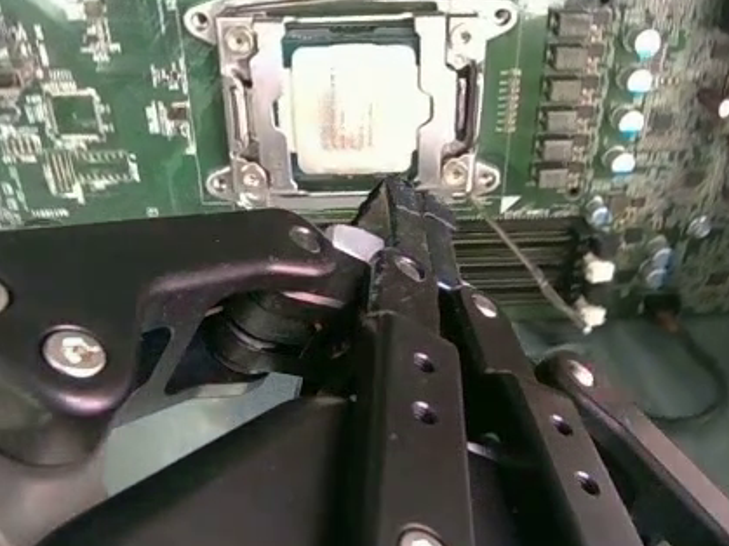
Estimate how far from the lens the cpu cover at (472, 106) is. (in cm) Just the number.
23

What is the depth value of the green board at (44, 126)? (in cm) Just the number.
23

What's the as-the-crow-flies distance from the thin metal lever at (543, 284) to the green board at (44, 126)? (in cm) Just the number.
19

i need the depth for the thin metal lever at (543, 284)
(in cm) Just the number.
26

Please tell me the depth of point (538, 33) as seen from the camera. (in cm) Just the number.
22

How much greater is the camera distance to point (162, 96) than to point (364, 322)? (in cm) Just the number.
12

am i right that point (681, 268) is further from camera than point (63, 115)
yep

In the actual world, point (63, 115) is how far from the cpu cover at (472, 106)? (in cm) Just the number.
14

